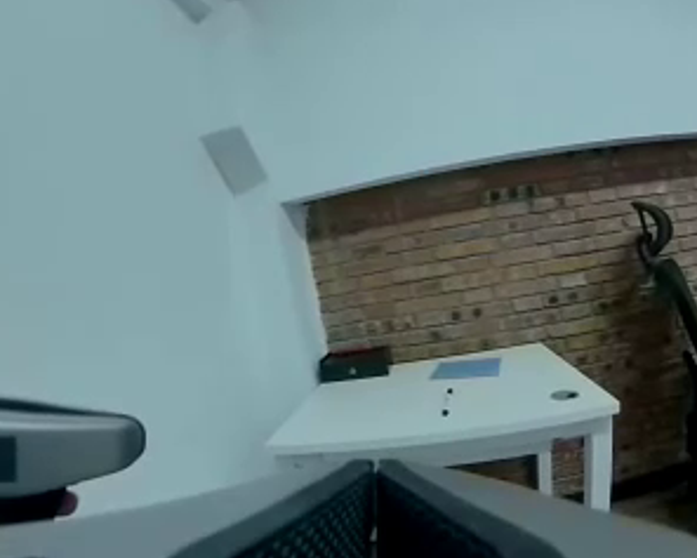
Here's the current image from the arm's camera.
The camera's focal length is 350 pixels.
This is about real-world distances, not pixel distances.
The vector from point (415, 257) to point (123, 326) has a length of 95.7 centimetres.
Point (354, 41) appears at a camera distance of 117.4 centimetres.
Point (274, 102) lies at roughly 124.7 centimetres from the camera.
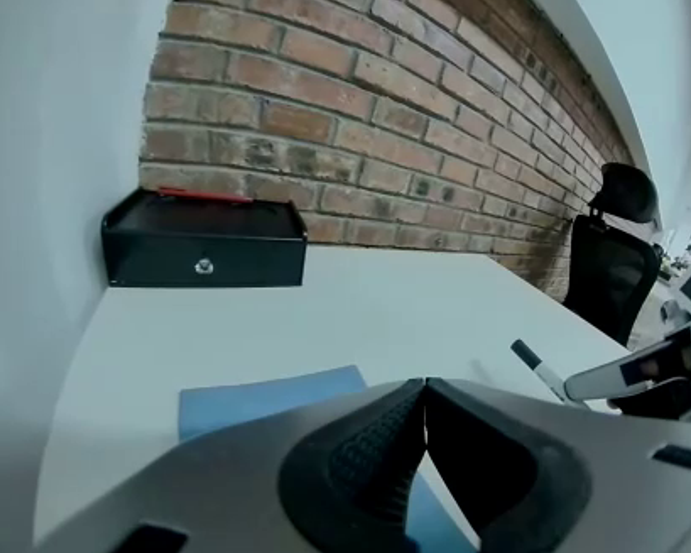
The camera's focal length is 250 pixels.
The vector from point (362, 225) to point (473, 235) has a length of 34.3 centimetres.
Point (473, 235) appears at a camera distance of 63.8 centimetres.
Point (396, 51) lies at roughly 34.9 centimetres from the camera.
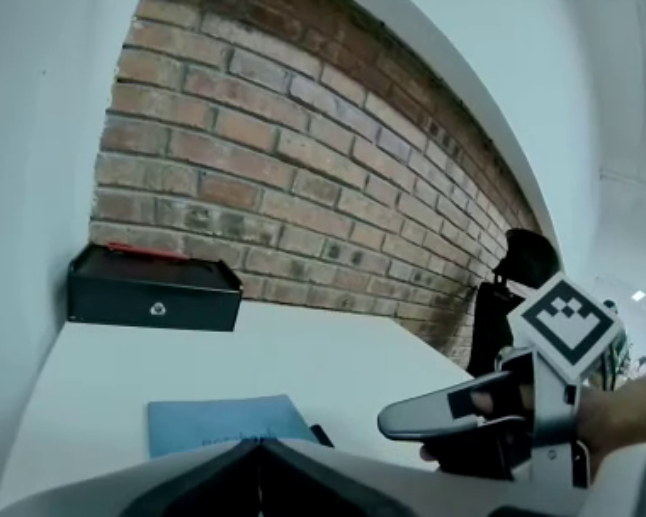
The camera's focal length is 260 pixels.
The vector from point (442, 247) to point (419, 340) has a length of 35.8 centimetres.
Point (220, 410) appears at a camera distance of 19.7 centimetres.
Point (306, 274) lies at roughly 60.3 centimetres from the camera.
